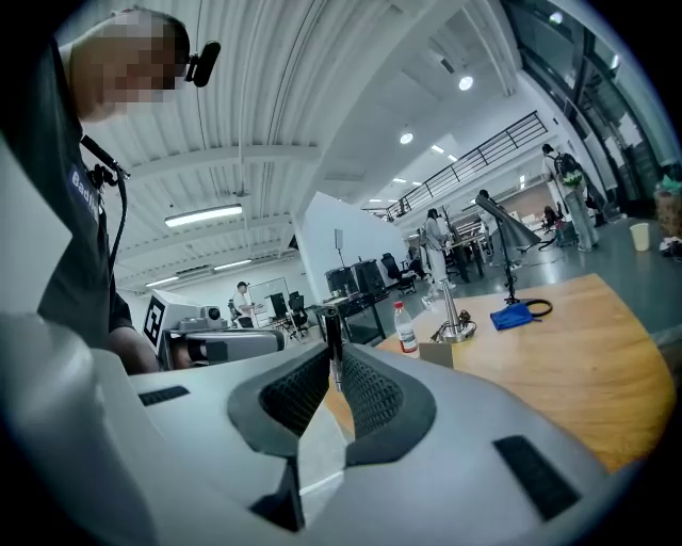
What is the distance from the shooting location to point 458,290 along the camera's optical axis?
243.0 cm

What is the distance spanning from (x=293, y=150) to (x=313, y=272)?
235.7 centimetres

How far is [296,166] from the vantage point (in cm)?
214.1

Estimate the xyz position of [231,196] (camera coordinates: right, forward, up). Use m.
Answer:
(-1.743, 2.219, 1.179)

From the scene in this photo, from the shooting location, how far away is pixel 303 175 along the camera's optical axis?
92.32 inches

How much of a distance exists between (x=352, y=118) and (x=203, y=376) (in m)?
2.063

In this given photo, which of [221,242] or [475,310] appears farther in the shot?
[221,242]

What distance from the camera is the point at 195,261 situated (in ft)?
12.415

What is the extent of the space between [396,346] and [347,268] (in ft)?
9.612

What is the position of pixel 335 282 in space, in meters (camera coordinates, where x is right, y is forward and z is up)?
(-0.073, 3.451, -0.285)

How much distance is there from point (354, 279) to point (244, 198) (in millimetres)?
2754

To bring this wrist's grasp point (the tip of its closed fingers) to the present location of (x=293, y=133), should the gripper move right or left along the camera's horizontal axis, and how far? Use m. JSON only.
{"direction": "left", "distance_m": 0.528}

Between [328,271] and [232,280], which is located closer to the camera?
[328,271]

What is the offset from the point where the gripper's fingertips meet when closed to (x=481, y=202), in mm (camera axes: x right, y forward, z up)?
(627, 427, 344)

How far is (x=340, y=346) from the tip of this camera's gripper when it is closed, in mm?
10

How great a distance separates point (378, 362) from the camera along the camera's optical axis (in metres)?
0.078

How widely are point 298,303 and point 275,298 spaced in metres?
0.938

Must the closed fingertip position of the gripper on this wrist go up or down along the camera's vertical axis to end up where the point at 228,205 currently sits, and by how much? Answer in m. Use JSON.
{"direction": "up", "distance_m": 1.006}

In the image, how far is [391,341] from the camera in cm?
73.3

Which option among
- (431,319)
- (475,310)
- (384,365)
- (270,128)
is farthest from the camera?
(270,128)

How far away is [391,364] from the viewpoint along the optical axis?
0.074 metres

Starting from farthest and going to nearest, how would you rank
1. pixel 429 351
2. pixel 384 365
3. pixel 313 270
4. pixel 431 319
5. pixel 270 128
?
pixel 313 270 > pixel 270 128 > pixel 431 319 > pixel 429 351 > pixel 384 365

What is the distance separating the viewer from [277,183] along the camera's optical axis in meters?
2.389

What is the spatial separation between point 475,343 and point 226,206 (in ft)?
9.637

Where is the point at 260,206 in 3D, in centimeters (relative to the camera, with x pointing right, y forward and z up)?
(-152.0, 284.6, 122.0)

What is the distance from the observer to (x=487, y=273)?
2475 millimetres

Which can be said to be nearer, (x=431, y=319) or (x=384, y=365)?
(x=384, y=365)
